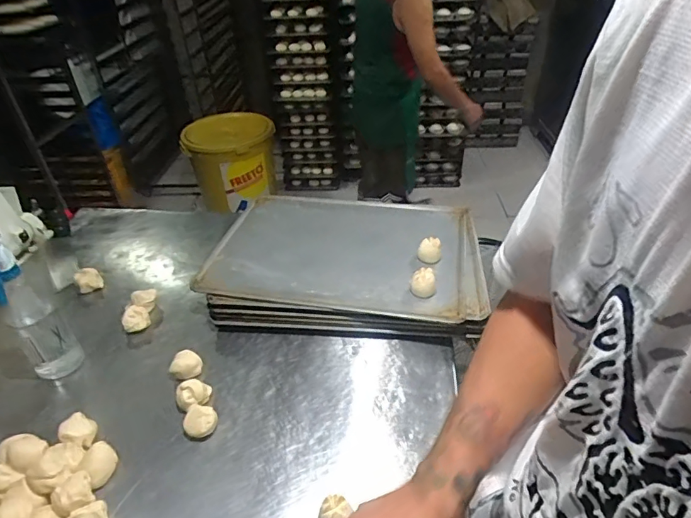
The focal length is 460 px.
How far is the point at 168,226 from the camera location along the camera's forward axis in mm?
1030

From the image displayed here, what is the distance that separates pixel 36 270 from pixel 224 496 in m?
0.652

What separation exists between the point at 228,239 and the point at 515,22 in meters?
2.265

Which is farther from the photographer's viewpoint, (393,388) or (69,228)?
(69,228)

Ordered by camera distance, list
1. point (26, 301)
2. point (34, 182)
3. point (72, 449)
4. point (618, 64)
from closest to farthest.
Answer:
1. point (618, 64)
2. point (72, 449)
3. point (26, 301)
4. point (34, 182)

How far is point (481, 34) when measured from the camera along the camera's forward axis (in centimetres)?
234.0

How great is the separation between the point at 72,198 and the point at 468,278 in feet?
6.982

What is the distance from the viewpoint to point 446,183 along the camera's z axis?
2.732 metres

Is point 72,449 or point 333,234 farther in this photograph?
point 333,234

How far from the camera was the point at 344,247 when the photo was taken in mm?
867

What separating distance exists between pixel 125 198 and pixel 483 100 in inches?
81.76

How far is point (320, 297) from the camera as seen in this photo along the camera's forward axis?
765mm

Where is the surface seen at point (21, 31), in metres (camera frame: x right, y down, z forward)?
(-1.045, -0.735, 1.490)

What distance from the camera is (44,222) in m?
1.046

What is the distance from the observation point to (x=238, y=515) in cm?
54.4

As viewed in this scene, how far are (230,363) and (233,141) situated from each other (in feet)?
5.486

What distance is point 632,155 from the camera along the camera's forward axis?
256 millimetres

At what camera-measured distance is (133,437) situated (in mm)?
626

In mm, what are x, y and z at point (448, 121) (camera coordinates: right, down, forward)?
(554, -741, 2491)

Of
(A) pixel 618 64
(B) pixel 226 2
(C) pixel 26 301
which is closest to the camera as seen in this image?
(A) pixel 618 64

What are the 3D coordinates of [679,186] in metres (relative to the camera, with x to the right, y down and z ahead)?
(0.159, -0.035, 0.220)

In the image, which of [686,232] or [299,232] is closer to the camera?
[686,232]

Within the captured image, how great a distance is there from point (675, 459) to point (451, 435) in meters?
0.209
